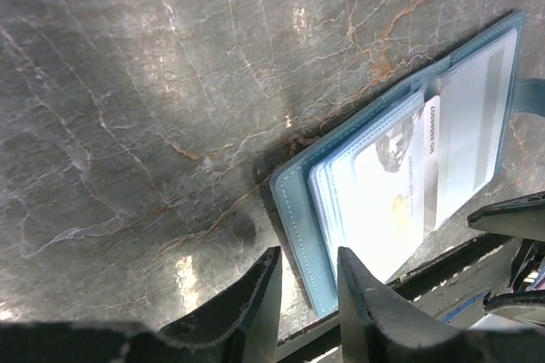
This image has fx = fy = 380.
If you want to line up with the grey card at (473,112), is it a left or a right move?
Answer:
right
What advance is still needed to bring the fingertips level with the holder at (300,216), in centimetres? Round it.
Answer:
1
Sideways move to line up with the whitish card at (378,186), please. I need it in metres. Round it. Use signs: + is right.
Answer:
0.03
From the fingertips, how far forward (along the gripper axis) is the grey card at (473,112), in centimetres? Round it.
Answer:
8
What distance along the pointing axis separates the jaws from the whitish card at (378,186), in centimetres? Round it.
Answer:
3
